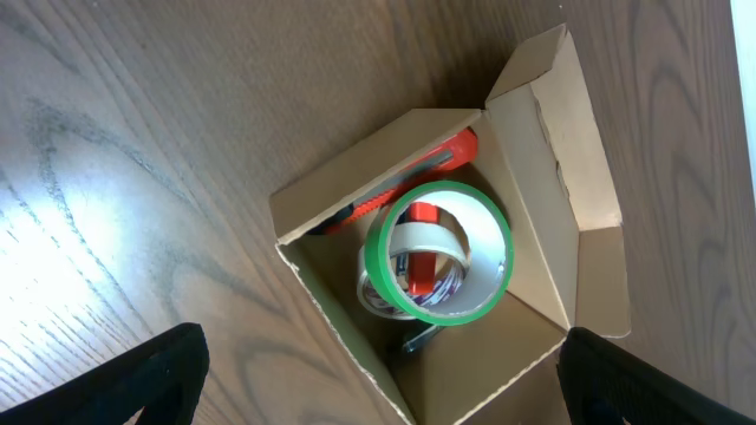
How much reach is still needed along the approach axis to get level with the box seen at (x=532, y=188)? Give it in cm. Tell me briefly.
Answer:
Looks like 18.2cm.
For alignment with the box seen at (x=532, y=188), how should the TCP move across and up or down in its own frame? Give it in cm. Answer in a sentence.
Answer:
Go 10.8cm to the right and 3.2cm down.
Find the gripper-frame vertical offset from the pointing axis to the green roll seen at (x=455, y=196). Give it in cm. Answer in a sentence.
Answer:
Shift 2.7cm down.
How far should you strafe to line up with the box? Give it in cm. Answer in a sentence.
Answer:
It comes to 10.8cm to the right.
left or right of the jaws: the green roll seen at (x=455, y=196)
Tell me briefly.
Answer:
Should be right.
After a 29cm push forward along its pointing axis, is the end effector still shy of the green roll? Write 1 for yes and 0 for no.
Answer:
0
